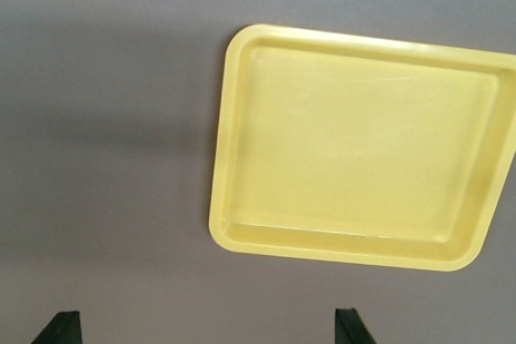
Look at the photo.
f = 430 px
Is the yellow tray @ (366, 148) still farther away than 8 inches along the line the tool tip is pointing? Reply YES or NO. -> YES
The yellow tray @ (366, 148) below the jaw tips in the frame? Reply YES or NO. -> NO
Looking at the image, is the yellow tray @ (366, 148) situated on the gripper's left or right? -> right
